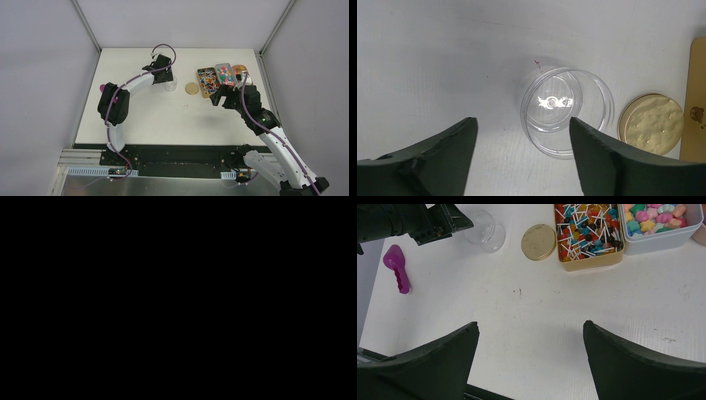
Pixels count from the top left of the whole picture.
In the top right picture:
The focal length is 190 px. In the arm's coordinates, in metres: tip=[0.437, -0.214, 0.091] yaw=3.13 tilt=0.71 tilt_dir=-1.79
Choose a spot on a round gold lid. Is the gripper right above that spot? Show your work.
Round gold lid: at (651, 124)
Where the gripper would land: (513, 104)
Gap right in the picture ≈ 0.166 m
Gap up in the picture ≈ -0.027 m
Picture right, in the arm's axes = (cos(yaw), sin(yaw)) = (cos(3.13), sin(3.13)) = (-1.000, 0.012)
Picture up, in the arm's axes = (-sin(yaw), cos(yaw)) = (-0.012, -1.000)
Move = gap right × picture right + gap up × picture up = 0.166 × (-1.000, 0.012) + (-0.027) × (-0.012, -1.000) = (-0.166, 0.029) m
New position = tip + move = (0.437, -0.214) + (-0.166, 0.029) = (0.271, -0.185) m
Distance to move = √((-0.166)² + 0.029²) = 0.169 m
Lined up (within 0.02 m)? 0.169 ≥ 0.02, so no
